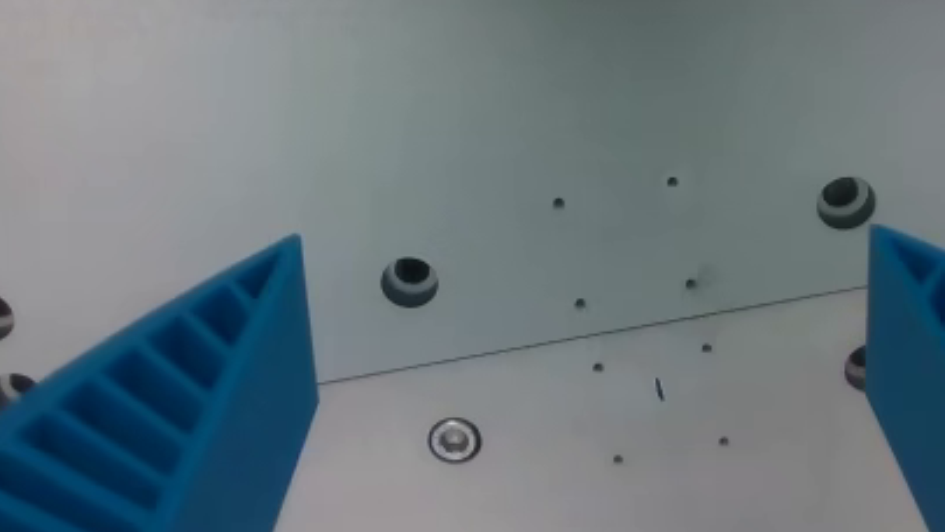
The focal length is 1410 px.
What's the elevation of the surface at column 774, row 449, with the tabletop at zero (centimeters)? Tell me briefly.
Its height is 0.0 centimetres.
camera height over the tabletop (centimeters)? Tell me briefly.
The camera is at 40.2 centimetres.
